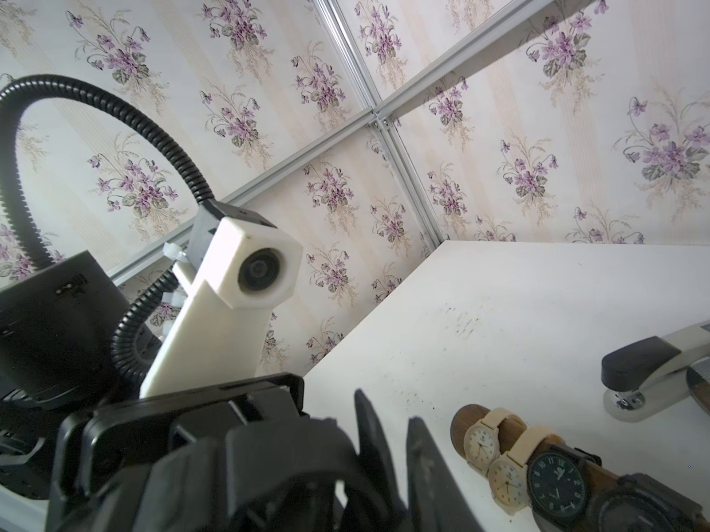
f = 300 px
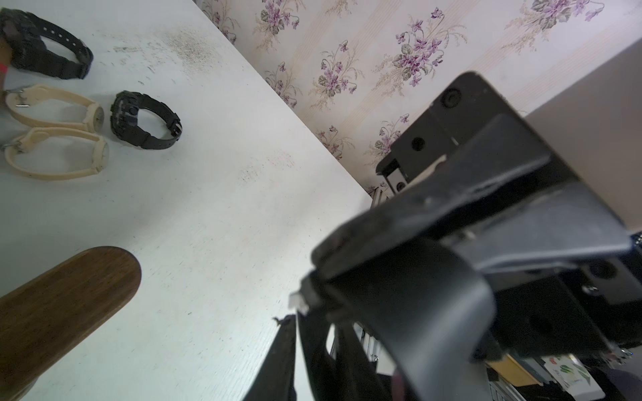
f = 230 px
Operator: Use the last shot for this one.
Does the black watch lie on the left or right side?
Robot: Left.
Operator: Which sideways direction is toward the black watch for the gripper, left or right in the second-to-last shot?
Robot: Right.
